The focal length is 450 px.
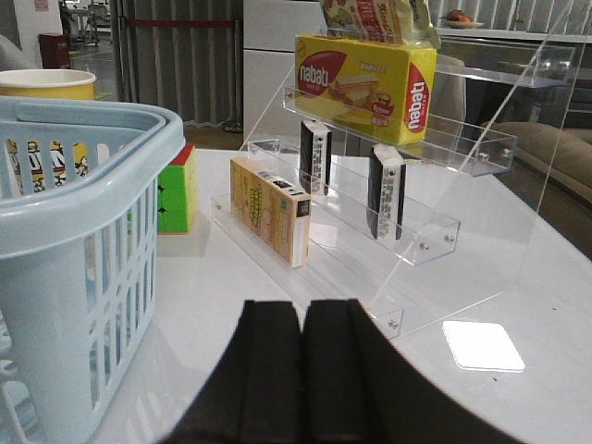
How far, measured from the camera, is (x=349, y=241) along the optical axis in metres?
0.575

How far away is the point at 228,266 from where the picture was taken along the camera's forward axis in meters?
0.509

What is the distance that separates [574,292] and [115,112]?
49.3 cm

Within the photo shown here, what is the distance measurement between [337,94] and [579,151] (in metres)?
0.991

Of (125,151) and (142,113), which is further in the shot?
(142,113)

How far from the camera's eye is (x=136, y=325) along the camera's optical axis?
362mm

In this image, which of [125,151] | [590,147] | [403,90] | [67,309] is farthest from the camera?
[590,147]

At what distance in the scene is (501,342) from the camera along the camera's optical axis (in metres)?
0.412

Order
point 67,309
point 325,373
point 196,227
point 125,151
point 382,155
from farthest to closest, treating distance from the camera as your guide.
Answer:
point 196,227 > point 382,155 > point 125,151 > point 67,309 > point 325,373

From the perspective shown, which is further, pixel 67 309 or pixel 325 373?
pixel 67 309

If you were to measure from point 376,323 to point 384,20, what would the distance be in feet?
1.027

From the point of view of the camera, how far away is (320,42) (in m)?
0.524

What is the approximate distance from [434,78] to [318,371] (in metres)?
0.412

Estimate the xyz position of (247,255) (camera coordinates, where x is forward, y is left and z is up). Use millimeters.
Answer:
(531, 53, -52)

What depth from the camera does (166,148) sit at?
30.1 cm

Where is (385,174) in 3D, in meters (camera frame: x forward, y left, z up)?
(0.390, -0.079, 0.032)

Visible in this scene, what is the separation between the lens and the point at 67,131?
1.225 ft

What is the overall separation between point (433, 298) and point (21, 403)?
36.7 cm

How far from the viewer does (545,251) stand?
22.84 inches

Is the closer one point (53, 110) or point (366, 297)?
point (53, 110)

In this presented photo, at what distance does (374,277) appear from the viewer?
502mm

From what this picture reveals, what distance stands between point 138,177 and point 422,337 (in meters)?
0.292

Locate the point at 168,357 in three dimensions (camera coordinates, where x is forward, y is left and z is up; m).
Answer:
(0.377, 0.102, -0.120)
